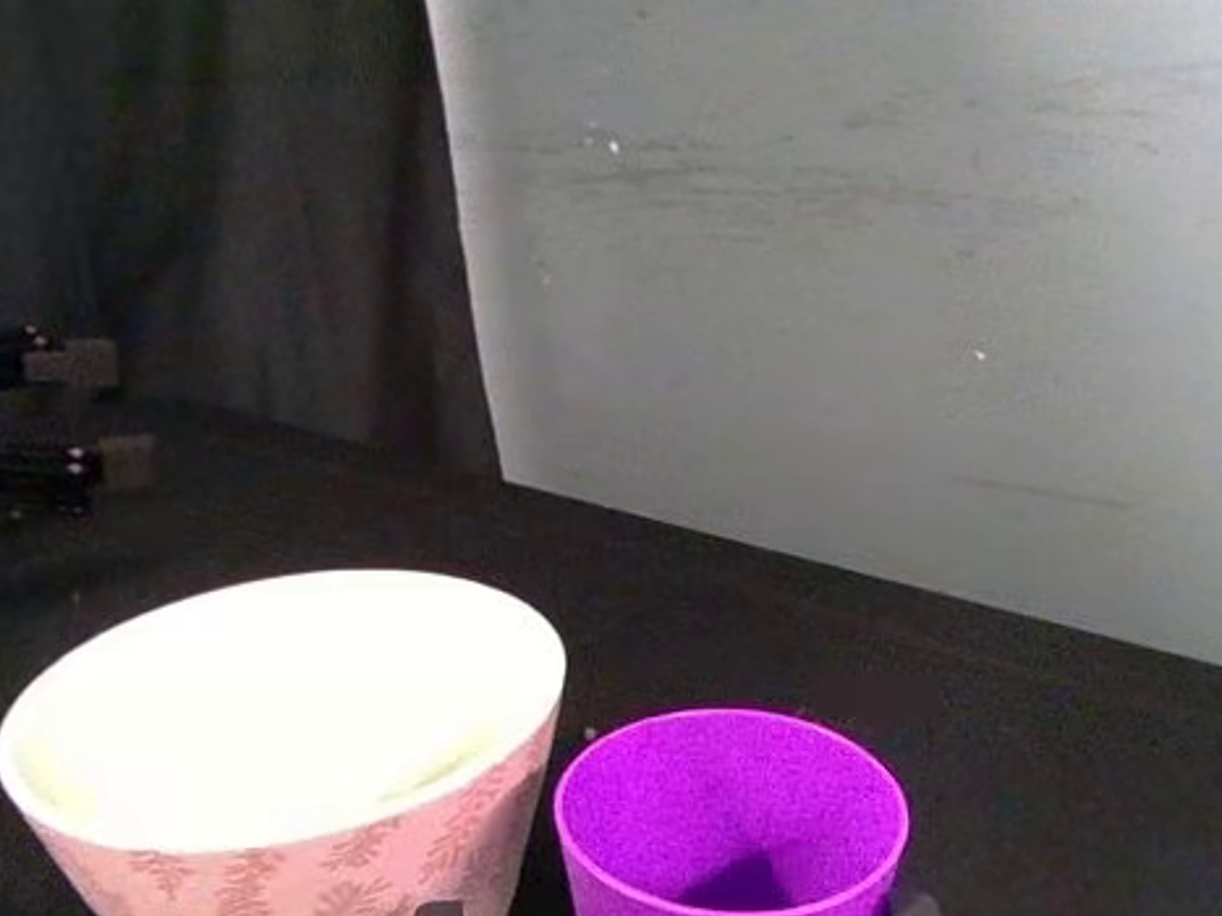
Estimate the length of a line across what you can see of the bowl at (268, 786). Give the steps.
Actual size ≈ 11.6 cm
Opposite edges: (83, 897), (564, 666)
Size in pixels = √((564 - 83)² + (897 - 666)²) = 534 px
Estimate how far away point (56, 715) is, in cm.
25.3
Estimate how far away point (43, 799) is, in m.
0.226
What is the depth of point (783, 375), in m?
0.814
